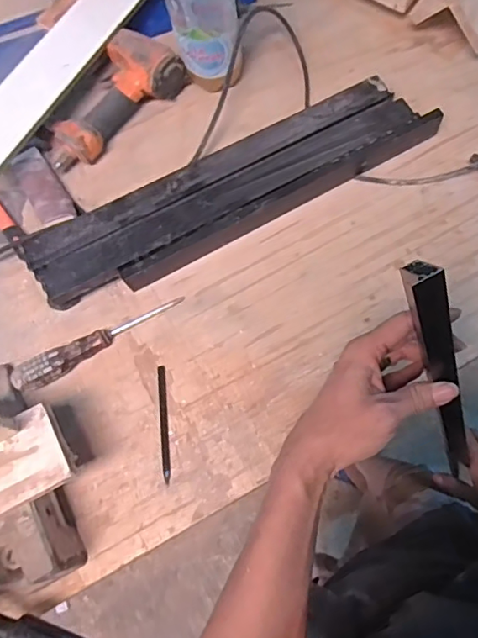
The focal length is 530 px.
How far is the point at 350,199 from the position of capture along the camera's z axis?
71.2 cm

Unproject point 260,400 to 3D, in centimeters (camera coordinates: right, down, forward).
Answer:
(2.8, 9.8, 64.9)

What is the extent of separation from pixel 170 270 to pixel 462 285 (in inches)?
14.92

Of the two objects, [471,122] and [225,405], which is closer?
[225,405]

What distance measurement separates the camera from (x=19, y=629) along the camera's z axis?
55.6 centimetres

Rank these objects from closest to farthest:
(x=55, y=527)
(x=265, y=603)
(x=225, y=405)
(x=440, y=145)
(x=265, y=603) < (x=55, y=527) < (x=225, y=405) < (x=440, y=145)

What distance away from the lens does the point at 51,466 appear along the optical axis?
1.851 ft

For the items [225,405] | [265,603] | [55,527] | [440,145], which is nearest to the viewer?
[265,603]

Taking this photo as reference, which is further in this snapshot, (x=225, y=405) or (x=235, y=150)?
(x=235, y=150)

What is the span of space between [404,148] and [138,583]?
116.2 centimetres

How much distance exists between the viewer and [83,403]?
2.205 ft

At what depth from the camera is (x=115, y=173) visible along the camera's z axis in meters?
0.767

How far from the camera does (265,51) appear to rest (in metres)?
0.804

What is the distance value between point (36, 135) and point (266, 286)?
0.370 meters

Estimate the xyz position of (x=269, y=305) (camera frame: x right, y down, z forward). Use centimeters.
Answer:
(4.1, -1.7, 68.4)

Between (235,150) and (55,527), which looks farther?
(235,150)

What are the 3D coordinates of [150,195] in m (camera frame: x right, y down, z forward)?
(-0.112, -0.161, 0.711)

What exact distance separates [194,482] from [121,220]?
336 millimetres

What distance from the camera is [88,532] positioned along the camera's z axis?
2.059ft

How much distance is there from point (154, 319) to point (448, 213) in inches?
16.28

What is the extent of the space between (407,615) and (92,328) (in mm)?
479

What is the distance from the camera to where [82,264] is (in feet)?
2.218

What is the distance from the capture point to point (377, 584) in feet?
1.570
